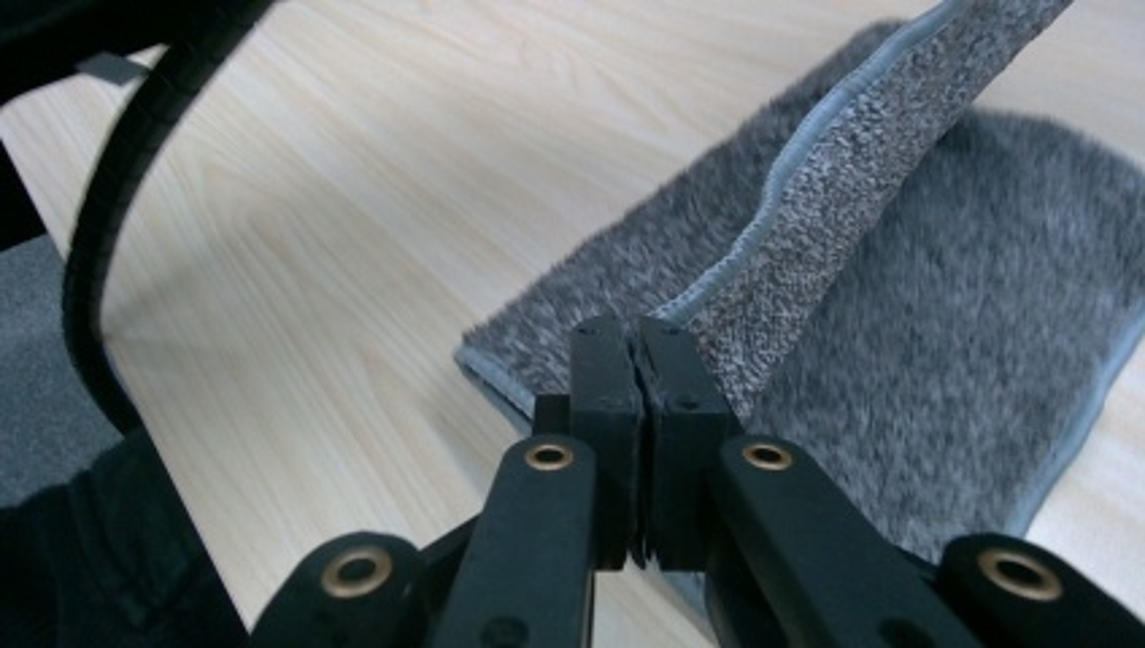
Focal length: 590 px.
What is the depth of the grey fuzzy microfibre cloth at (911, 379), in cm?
22.1
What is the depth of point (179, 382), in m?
0.205
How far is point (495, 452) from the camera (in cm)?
18.0
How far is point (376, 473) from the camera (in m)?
0.178
